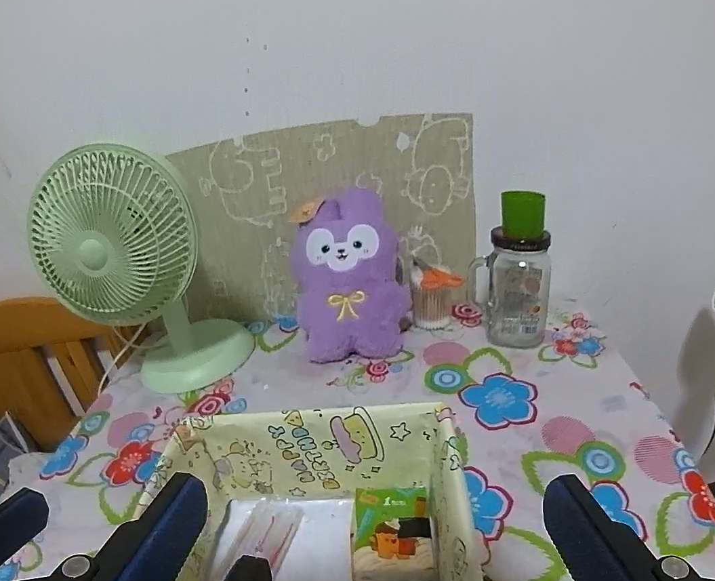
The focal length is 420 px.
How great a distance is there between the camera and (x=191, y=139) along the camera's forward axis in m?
0.548

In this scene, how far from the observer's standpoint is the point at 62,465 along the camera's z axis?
14.63 inches

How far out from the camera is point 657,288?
586mm

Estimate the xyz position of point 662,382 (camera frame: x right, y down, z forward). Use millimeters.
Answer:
(606, 156, 655)

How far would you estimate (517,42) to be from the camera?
1.544 ft

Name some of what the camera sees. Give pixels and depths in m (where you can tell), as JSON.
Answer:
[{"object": "cotton swab pot", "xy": [432, 302], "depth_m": 0.538}, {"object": "purple plush toy", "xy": [344, 289], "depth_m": 0.492}, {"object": "clear-wrapped white pack", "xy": [259, 526]}]

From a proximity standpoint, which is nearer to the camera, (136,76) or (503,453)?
(503,453)

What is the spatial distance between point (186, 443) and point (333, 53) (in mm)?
494

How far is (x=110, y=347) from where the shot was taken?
2.107 ft

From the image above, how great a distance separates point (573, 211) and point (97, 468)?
0.711 m

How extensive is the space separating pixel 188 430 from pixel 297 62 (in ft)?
1.548

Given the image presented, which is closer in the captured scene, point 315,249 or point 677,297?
point 315,249

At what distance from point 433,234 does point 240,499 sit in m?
0.433

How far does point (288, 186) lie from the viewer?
0.574 meters

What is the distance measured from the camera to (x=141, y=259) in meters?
0.385

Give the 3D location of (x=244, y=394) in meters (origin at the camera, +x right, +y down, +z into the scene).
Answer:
(-0.134, 0.119, 0.469)

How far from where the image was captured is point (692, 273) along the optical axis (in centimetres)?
56.9

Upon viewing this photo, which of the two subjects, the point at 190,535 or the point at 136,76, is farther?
the point at 136,76
